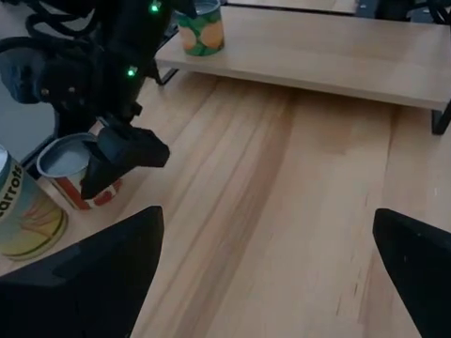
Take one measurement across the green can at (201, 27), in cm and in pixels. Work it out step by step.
Actual span ≈ 6.3 cm
Edge pixels: (178, 31), (222, 25)
Span in the image = √((222 − 178)² + (31 − 25)²) = 44 px
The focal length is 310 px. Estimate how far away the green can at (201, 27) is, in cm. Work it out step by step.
Distance = focal length × actual span ÷ span in the image = 310 × 6.3 ÷ 44 = 44.4 cm
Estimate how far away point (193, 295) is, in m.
0.267
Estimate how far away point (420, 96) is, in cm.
34.7
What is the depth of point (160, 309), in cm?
26.1
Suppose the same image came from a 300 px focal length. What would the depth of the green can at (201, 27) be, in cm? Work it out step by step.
Distance = focal length × actual span ÷ span in the image = 300 × 6.3 ÷ 44 = 43.0 cm
